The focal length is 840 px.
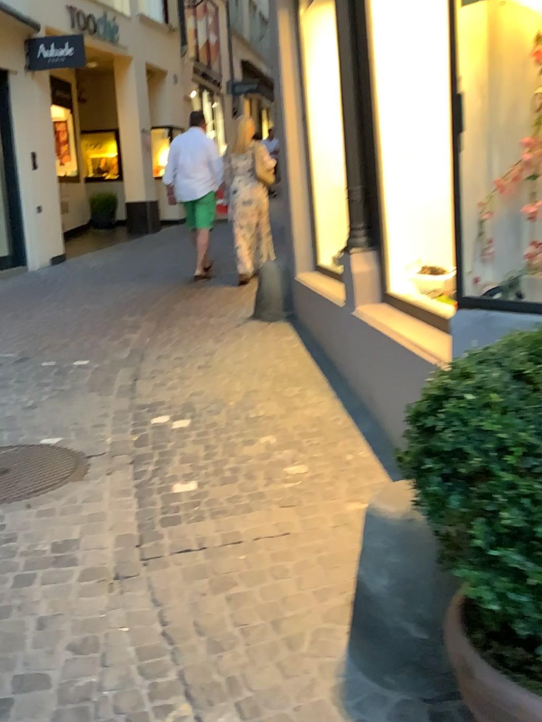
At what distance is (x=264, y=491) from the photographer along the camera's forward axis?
342cm

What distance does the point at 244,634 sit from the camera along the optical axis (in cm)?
245

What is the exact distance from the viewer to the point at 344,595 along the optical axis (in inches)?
103

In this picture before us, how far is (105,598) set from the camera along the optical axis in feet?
8.83

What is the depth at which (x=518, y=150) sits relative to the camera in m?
2.10

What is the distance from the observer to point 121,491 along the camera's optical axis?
3.52 m

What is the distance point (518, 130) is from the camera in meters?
2.09

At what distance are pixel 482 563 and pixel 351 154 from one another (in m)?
3.36

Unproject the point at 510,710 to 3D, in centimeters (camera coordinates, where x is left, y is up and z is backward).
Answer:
(-38, -55, -139)

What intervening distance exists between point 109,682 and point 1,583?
2.32ft

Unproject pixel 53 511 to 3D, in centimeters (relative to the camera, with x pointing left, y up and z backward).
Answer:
(84, -58, -335)

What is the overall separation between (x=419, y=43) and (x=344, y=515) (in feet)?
7.94

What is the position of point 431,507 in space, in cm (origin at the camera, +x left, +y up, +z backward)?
(-26, -23, -137)

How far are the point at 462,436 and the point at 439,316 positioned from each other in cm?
229

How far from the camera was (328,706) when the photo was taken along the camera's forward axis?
6.93ft

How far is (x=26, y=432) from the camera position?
4.28 m

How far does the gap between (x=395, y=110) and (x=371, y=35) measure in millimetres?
413
